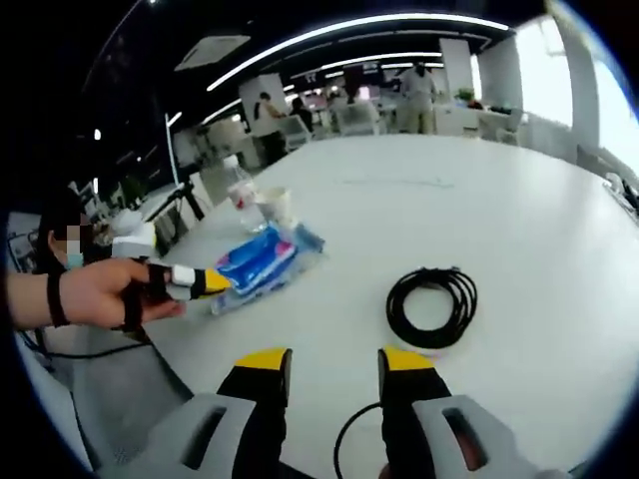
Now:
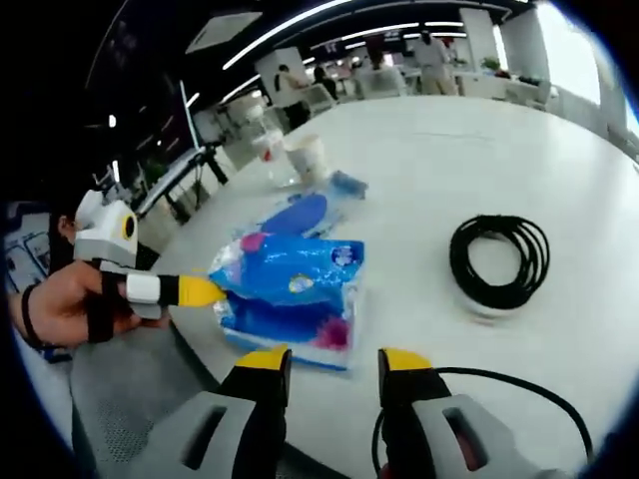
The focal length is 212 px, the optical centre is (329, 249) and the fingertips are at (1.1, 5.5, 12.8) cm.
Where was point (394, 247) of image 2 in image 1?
[343, 297]
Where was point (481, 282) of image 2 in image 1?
[412, 328]
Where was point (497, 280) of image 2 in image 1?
[429, 325]
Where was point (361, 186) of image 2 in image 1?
[320, 241]
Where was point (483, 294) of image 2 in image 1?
[414, 337]
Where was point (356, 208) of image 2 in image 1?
[315, 261]
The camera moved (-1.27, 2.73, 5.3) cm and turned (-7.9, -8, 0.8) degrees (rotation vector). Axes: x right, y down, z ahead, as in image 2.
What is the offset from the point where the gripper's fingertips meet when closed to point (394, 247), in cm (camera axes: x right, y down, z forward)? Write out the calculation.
In image 1: (343, 297)
Lens distortion: too large to triangulate
Estimated depth ≈ 22.0 cm
Right of the camera ≈ 7.0 cm
Down from the camera ≈ -0.1 cm
From the fingertips = (right, down, depth) - fingertips = (7.0, -0.1, 22.0) - (1.1, 5.5, 12.8) = (5.9, -5.6, 9.2) cm
Would closing now pinch that exact spot? no
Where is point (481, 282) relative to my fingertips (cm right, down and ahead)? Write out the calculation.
In image 1: (412, 328)
Lens distortion: too large to triangulate
Estimated depth ≈ 14.6 cm
Right of the camera ≈ 13.1 cm
Down from the camera ≈ 2.9 cm
From the fingertips = (right, down, depth) - fingertips = (13.1, 2.9, 14.6) - (1.1, 5.5, 12.8) = (12.0, -2.6, 1.8) cm
Would closing now pinch that exact spot? no
